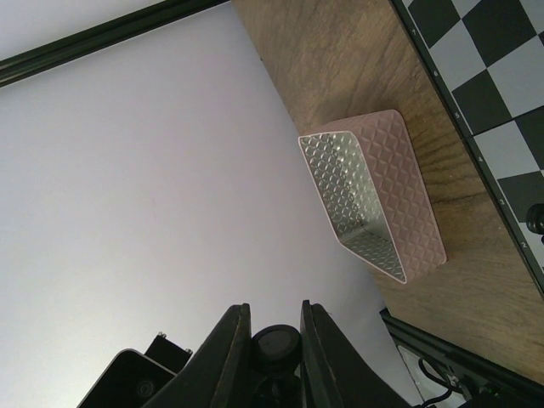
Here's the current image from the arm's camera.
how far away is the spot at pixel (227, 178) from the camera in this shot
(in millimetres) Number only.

654

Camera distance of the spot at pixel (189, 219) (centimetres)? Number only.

63.9

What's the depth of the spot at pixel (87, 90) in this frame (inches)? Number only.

25.7

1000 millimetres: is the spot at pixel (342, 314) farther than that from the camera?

no

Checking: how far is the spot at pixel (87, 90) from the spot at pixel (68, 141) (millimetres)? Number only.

109

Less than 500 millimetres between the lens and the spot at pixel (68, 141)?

no

